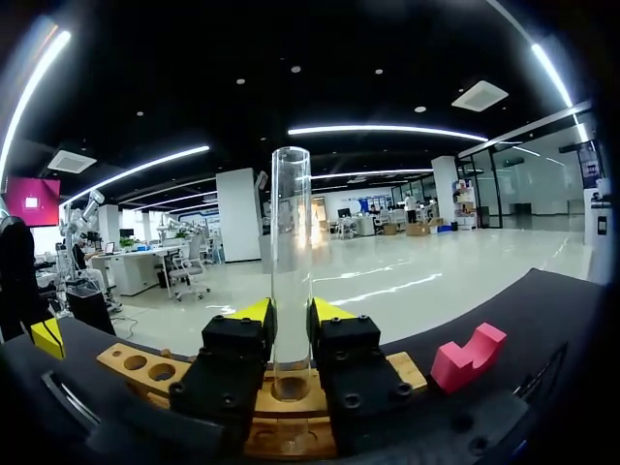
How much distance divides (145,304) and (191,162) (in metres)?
3.260

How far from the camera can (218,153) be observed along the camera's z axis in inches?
153.13

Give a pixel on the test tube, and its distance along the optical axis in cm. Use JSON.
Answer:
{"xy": [291, 232], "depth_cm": 10.5}

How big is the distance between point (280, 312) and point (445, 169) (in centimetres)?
682.6

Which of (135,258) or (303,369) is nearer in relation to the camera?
(303,369)

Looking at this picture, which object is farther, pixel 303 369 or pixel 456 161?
pixel 456 161

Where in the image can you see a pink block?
(468, 356)

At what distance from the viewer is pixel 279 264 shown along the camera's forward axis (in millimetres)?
105

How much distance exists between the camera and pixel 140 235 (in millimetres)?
5035

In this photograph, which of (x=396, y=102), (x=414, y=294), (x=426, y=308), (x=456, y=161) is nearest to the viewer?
(x=426, y=308)

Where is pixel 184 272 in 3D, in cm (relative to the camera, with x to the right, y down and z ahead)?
(-163.7, 68.5, 260.1)

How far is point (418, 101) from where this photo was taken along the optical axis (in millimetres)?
2571

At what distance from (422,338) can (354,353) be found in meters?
0.220

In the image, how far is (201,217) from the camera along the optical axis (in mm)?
5273

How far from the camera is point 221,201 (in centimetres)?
493.3

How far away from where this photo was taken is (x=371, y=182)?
543.4 centimetres

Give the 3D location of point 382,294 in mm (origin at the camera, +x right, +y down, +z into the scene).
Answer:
(1005, 813, 2191)

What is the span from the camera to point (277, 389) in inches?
3.72

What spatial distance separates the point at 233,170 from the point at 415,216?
5238mm
